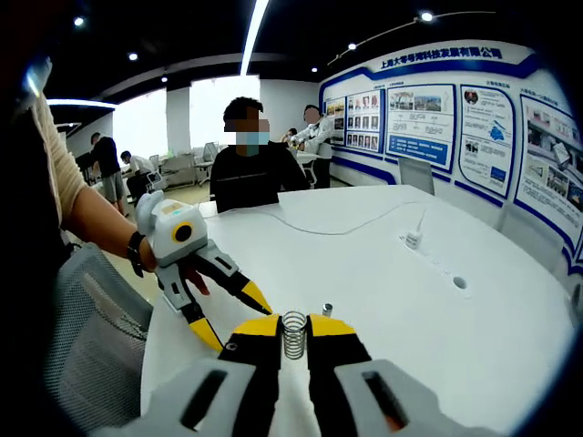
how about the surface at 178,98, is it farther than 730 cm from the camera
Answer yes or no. no
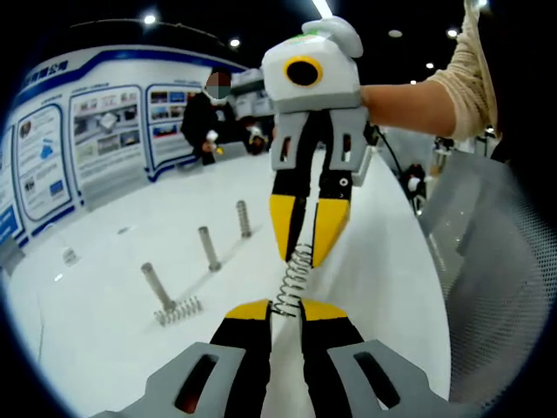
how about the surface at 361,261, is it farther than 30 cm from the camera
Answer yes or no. no
